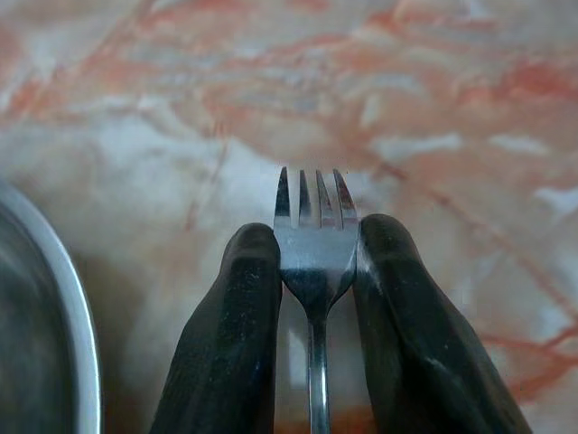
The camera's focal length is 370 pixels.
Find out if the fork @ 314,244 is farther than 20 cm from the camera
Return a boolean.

False

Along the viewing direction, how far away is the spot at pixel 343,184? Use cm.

13.1 cm

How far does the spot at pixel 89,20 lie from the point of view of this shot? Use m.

0.215 m

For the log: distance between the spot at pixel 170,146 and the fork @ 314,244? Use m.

0.093 m

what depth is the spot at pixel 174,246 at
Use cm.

13.4 cm

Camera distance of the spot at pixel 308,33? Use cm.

20.1 cm

